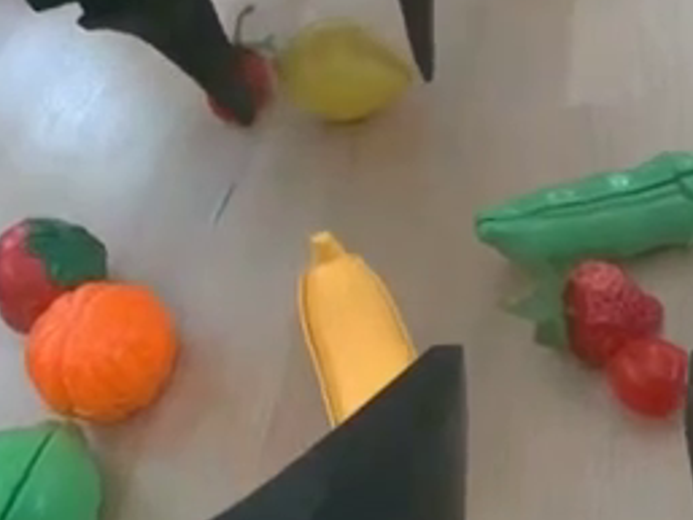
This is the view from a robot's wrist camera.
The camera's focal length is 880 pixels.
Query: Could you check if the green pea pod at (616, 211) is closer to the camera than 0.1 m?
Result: No.
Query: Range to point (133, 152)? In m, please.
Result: 0.443 m.
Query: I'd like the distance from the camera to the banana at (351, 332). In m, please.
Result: 0.289 m.
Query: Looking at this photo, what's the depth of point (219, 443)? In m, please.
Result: 0.321 m.
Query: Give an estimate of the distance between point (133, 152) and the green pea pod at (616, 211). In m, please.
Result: 0.248 m.
